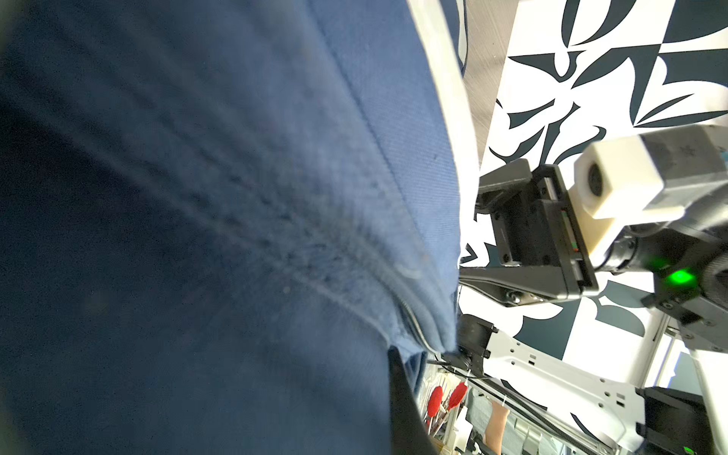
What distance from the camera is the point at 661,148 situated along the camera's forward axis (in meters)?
0.117

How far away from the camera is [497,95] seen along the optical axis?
0.732 m

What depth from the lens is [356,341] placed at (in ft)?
0.260

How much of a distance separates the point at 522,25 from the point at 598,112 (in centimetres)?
29.6

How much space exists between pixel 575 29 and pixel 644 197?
75.7 centimetres

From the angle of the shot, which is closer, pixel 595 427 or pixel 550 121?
pixel 595 427

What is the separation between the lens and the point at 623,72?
58.0 cm

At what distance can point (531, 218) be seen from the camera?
199mm

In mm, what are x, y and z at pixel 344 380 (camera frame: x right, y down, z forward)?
(-8, 43, 73)

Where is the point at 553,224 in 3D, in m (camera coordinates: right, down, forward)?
(0.128, 0.004, 0.180)

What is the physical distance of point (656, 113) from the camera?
554 millimetres

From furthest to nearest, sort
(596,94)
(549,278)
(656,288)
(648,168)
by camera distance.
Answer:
(596,94), (656,288), (549,278), (648,168)

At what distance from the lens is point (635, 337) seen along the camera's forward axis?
58.8cm

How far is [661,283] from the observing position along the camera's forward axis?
0.673 ft

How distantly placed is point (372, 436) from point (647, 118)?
830 millimetres

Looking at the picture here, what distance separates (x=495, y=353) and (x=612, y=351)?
43.1 centimetres

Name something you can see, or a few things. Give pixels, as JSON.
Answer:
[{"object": "student bag", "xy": [197, 236]}]

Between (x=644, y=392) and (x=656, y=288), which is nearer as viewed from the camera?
(x=656, y=288)
